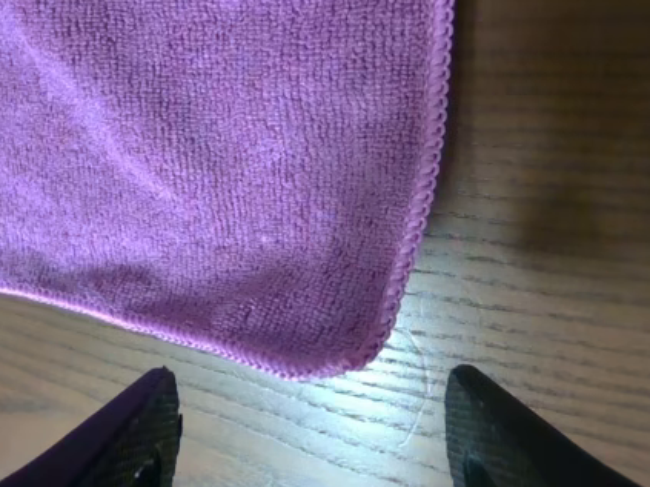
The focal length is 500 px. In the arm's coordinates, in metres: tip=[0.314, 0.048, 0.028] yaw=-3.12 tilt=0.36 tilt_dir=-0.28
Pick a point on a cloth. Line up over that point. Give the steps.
Cloth: pixel (131, 123)
Where the gripper would land: (322, 374)
Gap right in the image ≈ -0.060 m
Gap up in the image ≈ 0.046 m
Image right, in the arm's axes = (cos(yaw), sin(yaw)) = (cos(-3.12), sin(-3.12)) = (-1.000, -0.022)
Image up, in the arm's axes = (-sin(yaw), cos(yaw)) = (0.022, -1.000)
Move = gap right · image right + gap up · image up = -0.060 · (-1.000, -0.022) + 0.046 · (0.022, -1.000) = (0.061, -0.045) m
Goal = tip + move = (0.314, 0.048) + (0.061, -0.045) = (0.375, 0.003) m
Length of the move = √(0.061² + (-0.045)²) = 0.076 m
Already lined up (within 0.02 m)? 0.076 ≥ 0.02, so no
